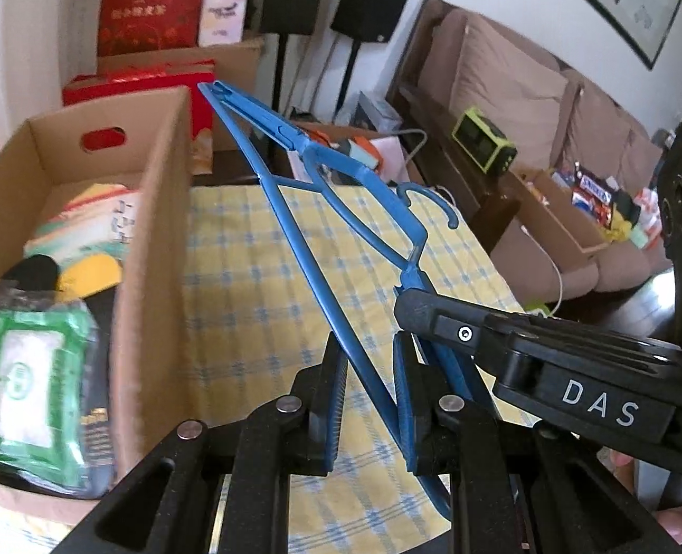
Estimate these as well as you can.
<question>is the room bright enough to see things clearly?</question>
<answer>yes, it's well lit</answer>
<question>How far back from the lens is the open cardboard box at pixel <155, 246> (centimetres)?</question>
<answer>About 18 centimetres</answer>
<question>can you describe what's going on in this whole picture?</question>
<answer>a black gripper is holding a blue clothes hanger over a table with a yellow and blue plaid tablecloth. an open cardboard box with packaged items sits on the left. behind the table there's a brownish sofa with clutter on it, plus some red boxes and black speakers on stands.</answer>
<question>How far does the open cardboard box at pixel <155, 246> sit from the brown sofa at pixel <519, 88> (centimetres)?</question>
<answer>About 110 centimetres</answer>
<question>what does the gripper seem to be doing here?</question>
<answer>holding a blue clothes hanger</answer>
<question>how far apart point <358, 10> and point <451, 362>
Report lengths in centimetres.</question>
<answer>About 93 centimetres</answer>
<question>Can you tell if point <358, 10> is more than 30 centimetres away from the camera?</question>
<answer>Yes</answer>
